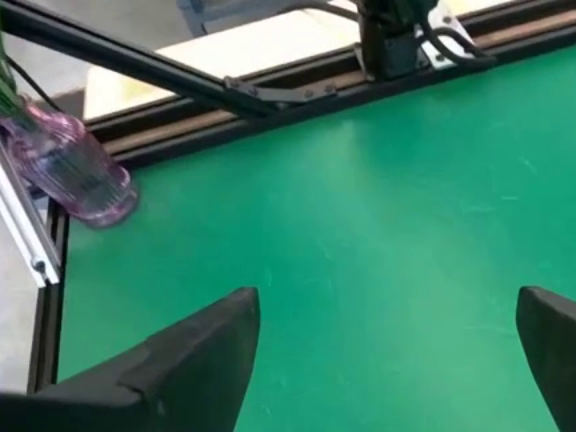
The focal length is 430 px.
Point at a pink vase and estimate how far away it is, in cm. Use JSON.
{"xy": [60, 159], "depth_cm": 35.7}
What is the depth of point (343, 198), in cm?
40.0
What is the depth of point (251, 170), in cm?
42.9
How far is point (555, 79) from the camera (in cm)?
44.2
